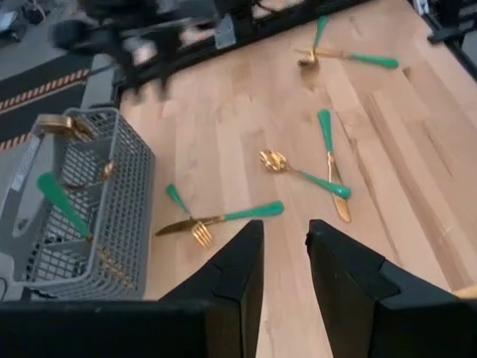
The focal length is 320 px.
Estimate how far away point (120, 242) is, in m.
0.492
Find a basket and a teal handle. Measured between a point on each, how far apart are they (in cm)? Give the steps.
Basket: pixel (73, 267), depth ≈ 47.0 cm
Teal handle: pixel (49, 187), depth ≈ 36.1 cm
Gap across the image ≈ 12.4 cm
Depth gap = 47.0 - 36.1 = 10.9 cm
Total distance = sqrt(gap across the image^2 + depth gap^2) = sqrt(12.4^2 + 10.9^2) = 16.5 cm
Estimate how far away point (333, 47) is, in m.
0.684
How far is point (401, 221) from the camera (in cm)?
45.1
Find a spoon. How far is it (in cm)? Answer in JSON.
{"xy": [274, 160], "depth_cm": 55.9}
